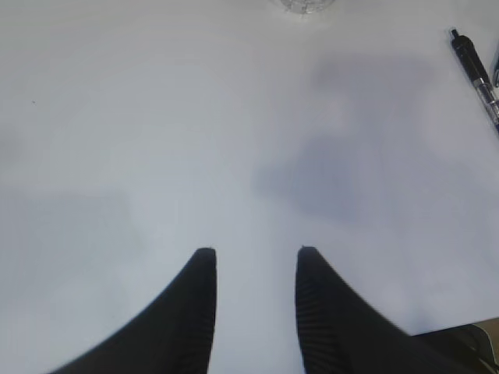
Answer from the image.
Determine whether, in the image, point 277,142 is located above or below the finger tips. Above.
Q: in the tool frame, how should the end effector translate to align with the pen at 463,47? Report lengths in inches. Right by 7.3 in / up by 2.2 in.
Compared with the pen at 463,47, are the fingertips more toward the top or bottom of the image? Bottom.
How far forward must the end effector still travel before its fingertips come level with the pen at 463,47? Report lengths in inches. 10.3 in.
